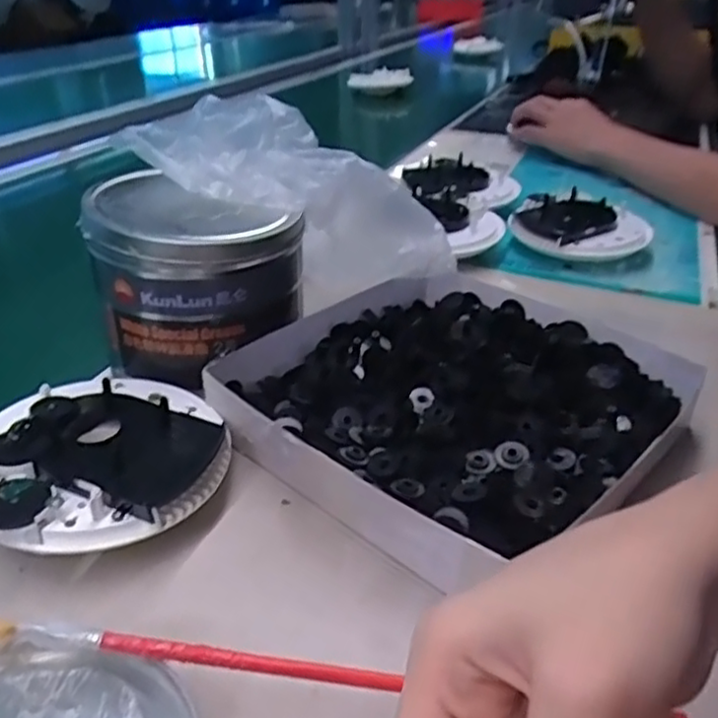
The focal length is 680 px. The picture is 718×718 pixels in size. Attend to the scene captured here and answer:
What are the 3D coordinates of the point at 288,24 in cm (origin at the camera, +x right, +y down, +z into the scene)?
(-26.1, -123.7, 249.6)

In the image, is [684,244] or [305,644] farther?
[684,244]

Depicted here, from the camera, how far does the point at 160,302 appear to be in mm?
375

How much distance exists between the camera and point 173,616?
283 mm

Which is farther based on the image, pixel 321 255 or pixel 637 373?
pixel 321 255

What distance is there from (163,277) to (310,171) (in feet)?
0.38

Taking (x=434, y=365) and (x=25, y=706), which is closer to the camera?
(x=25, y=706)

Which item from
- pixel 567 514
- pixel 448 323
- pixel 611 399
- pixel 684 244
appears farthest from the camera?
pixel 684 244

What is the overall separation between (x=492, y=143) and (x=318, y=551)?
77.7cm

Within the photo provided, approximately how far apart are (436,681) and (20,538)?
0.656 feet

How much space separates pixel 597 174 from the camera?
2.790 ft

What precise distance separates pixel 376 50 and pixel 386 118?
0.71m

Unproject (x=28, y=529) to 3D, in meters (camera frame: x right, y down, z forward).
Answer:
(-0.139, 0.072, 0.284)

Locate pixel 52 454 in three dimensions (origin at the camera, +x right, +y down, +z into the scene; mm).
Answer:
(-140, 43, 308)

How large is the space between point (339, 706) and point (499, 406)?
18.6cm

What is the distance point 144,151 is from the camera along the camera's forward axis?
41.5 cm

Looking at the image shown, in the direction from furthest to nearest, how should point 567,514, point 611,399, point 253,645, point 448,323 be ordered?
point 448,323, point 611,399, point 567,514, point 253,645

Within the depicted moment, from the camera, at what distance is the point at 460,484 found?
0.33 m

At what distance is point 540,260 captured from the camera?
600 mm

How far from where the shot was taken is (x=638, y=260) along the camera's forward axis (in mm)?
607

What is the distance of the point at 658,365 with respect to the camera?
0.40 metres

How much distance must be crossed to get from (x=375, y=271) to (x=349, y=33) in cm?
175.4

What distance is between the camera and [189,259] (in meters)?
0.37
